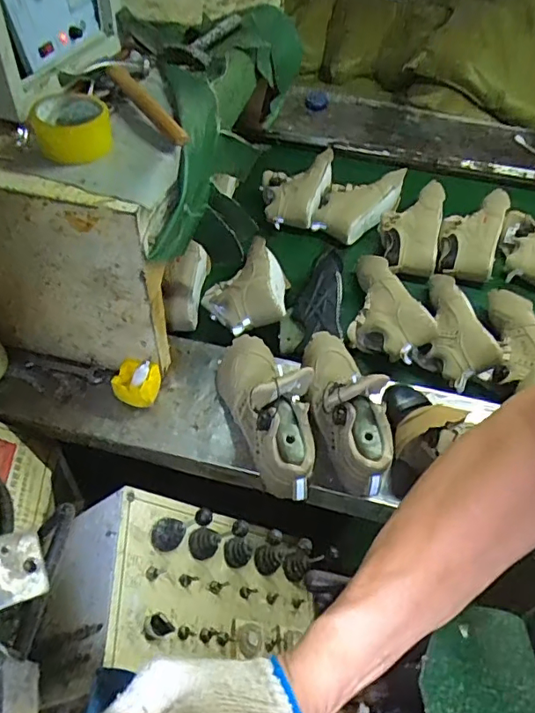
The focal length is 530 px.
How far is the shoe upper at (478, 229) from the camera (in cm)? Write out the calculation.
Endpoints: (495, 189), (469, 281)
Actual size ≈ 21.5 cm
Size in the image = √((495 − 469)² + (281 − 189)²) = 96 px
Depth = focal length × actual size ÷ size in the image = 530 × 21.5 ÷ 96 = 118.7 cm
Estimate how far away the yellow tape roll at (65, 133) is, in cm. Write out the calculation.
Endpoints: (28, 124), (111, 124)
Actual size ≈ 11.1 cm
Size in the image = 111 − 28 = 83 px
Depth = focal length × actual size ÷ size in the image = 530 × 11.1 ÷ 83 = 70.9 cm
